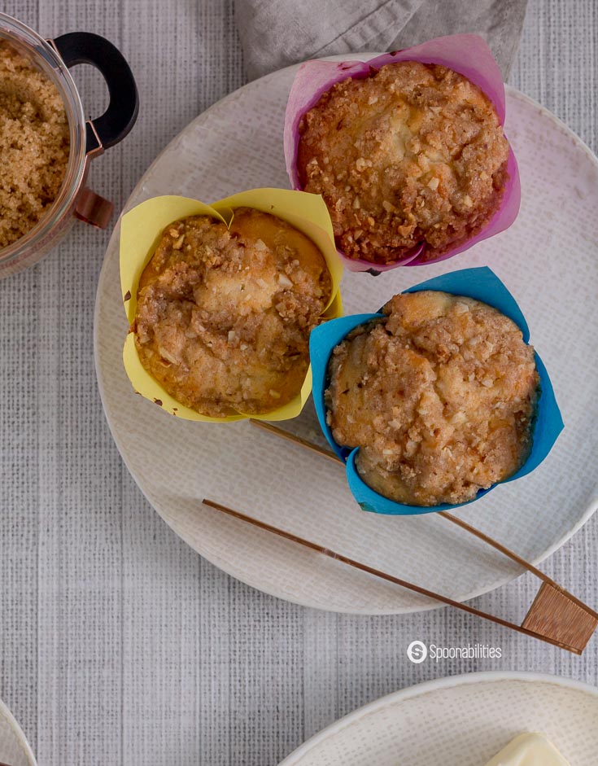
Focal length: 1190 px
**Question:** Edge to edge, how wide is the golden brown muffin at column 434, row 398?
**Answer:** approx. 7.6 cm

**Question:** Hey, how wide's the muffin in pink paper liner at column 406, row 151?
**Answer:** approx. 9.3 cm

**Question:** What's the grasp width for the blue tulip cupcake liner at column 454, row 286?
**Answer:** approx. 7.9 cm

